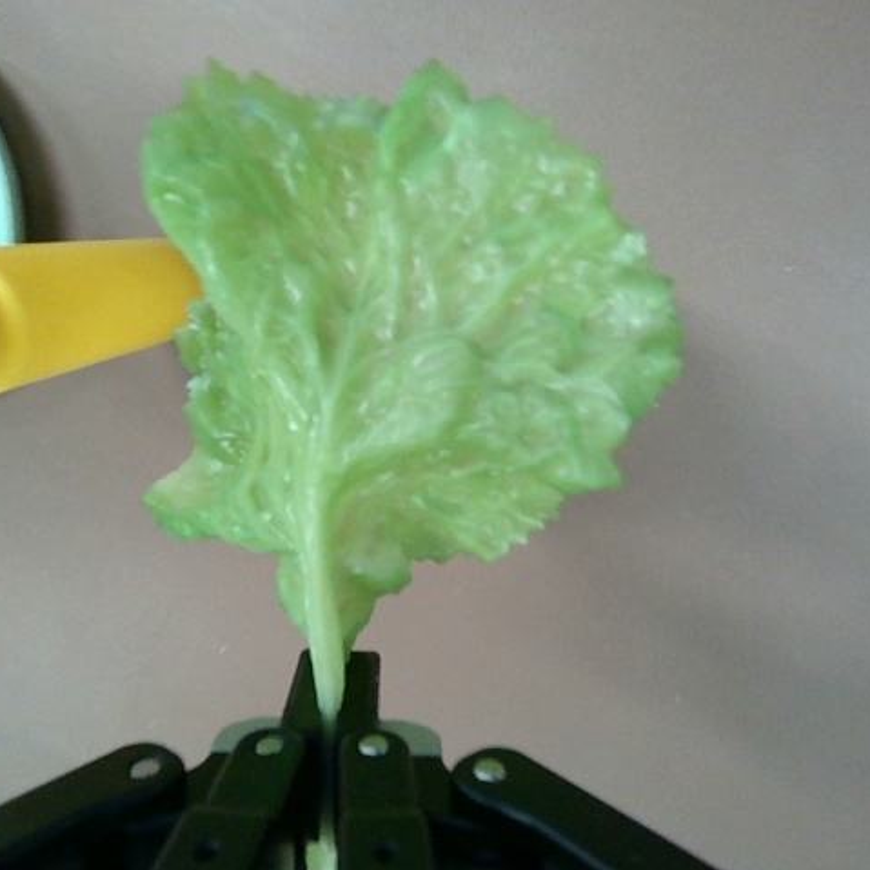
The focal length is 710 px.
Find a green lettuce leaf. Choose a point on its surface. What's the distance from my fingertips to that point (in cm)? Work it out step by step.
Where the fingertips would meet: at (343, 694), depth ≈ 16.4 cm
Green lettuce leaf: at (431, 335), depth ≈ 14.8 cm
Ahead = object depth - fingertip depth = 14.8 - 16.4 = -1.6 cm
Right of the fingertips ≈ 2.0 cm
Down from the fingertips ≈ -8.2 cm
Straight-line distance = √(ahead² + right² + down²) = √((-1.6)² + 2.0² + (-8.2)²) = 8.6 cm
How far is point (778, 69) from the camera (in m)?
0.256
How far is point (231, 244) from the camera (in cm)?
14.6
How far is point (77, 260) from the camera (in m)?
0.251
